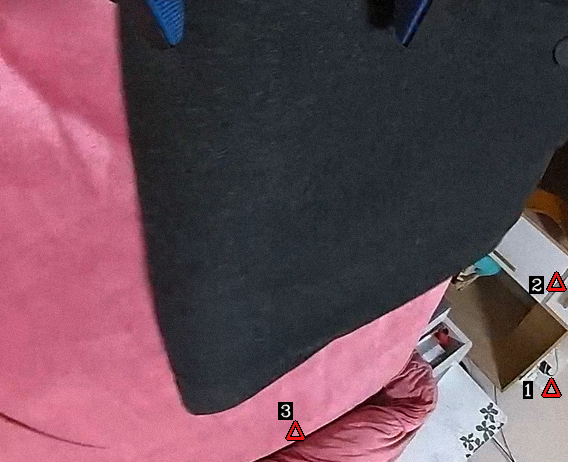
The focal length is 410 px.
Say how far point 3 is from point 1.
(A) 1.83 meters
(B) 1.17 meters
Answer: A
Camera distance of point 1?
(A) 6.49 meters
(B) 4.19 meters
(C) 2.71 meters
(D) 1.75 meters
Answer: D
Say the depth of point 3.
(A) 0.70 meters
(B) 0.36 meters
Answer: A
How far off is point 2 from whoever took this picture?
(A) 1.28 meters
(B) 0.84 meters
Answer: A
